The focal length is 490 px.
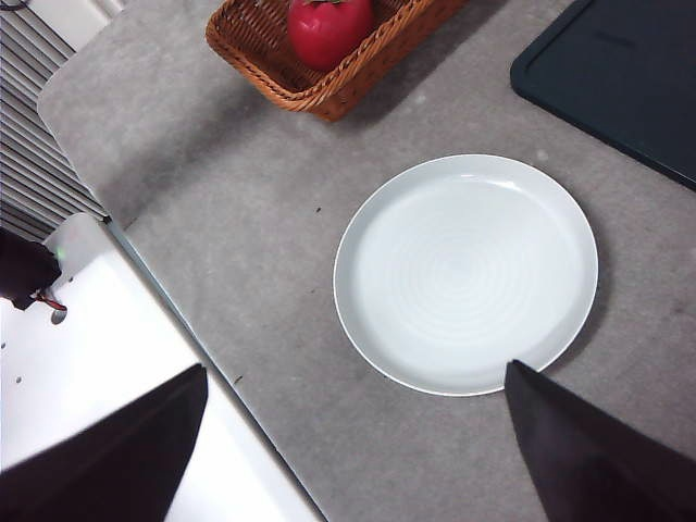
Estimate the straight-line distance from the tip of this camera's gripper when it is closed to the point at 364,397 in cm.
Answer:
24.3

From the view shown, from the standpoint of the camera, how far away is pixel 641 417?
0.961ft

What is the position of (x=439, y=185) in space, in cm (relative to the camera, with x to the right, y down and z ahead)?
(6.7, -6.0, 39.6)

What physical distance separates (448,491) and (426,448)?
0.092ft

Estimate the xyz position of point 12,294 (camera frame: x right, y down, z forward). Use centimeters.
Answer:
(-33.7, 3.4, 48.1)

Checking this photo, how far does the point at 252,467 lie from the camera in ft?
1.190

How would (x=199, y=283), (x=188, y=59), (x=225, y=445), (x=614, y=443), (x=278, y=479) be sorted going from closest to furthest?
(x=614, y=443) < (x=278, y=479) < (x=225, y=445) < (x=199, y=283) < (x=188, y=59)

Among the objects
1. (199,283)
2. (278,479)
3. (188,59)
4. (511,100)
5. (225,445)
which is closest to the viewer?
(278,479)

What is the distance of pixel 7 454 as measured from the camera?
0.445 meters

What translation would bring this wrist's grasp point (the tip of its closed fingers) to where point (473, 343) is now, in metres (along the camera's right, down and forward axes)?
(0.080, 0.029, 0.218)

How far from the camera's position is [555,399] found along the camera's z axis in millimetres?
99

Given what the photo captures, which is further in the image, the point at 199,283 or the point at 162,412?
the point at 199,283

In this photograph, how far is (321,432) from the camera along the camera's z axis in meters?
0.356

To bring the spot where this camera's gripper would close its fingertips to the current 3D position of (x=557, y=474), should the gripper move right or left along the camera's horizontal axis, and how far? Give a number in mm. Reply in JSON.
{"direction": "right", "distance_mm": 38}

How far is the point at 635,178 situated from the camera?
13.79 inches

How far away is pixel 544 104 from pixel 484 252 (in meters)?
0.134

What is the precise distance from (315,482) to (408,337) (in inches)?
4.70

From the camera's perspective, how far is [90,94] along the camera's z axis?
0.632 meters

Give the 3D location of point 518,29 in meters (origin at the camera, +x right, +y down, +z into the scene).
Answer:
(0.143, -0.204, 0.438)

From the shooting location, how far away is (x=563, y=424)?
0.304 ft

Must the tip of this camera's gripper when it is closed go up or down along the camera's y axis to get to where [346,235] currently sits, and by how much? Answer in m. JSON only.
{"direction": "up", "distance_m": 0.049}

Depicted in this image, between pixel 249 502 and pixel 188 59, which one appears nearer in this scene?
pixel 249 502

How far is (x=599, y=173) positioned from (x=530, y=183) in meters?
0.050

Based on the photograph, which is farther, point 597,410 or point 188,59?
point 188,59

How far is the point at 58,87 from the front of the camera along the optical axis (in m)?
0.667

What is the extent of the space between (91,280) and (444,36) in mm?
418

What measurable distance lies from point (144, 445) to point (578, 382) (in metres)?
0.287
